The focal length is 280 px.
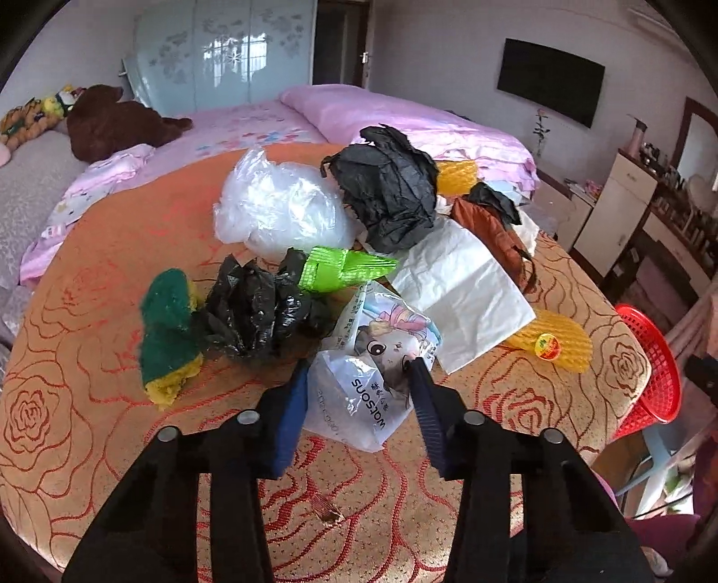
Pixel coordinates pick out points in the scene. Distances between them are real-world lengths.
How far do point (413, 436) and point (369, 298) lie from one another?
71 millimetres

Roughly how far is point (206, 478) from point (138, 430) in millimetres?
47

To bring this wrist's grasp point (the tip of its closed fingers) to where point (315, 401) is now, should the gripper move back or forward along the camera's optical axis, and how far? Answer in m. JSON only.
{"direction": "back", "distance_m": 0.025}

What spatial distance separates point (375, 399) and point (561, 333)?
0.438 ft

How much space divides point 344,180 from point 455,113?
113.84 inches

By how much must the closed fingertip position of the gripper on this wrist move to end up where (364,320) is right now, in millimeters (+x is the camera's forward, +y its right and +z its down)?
(-4, 3, -25)

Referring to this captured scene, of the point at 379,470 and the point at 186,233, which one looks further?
the point at 186,233

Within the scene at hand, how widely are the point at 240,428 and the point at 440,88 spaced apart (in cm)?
324.4

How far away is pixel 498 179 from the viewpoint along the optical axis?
858 millimetres

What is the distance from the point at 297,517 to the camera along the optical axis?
8.7 cm

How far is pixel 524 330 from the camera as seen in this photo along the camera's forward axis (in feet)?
0.490

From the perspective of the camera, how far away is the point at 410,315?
13.6 centimetres

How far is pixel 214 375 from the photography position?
0.128 metres

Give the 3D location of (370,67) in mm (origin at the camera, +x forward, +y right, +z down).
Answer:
(3082, 179, -3465)

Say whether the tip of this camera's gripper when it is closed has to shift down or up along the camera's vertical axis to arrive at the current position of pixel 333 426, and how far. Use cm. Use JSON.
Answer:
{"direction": "down", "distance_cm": 1.8}

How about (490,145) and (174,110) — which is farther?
(174,110)

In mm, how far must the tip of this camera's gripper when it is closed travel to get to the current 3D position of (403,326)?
31

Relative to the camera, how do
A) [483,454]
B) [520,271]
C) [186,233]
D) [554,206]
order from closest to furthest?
1. [483,454]
2. [520,271]
3. [186,233]
4. [554,206]

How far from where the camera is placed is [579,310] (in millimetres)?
196

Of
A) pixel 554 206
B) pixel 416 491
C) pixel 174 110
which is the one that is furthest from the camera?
pixel 174 110

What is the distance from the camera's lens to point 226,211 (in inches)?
5.78

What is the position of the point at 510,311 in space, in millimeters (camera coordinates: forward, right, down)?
(136, 83, 7)

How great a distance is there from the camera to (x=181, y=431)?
0.104 metres

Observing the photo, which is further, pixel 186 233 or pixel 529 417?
pixel 186 233

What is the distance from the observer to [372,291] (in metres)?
0.133

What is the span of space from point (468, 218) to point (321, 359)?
0.419ft

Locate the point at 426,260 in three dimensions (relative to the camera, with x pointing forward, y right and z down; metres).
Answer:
(0.164, 0.041, -0.023)
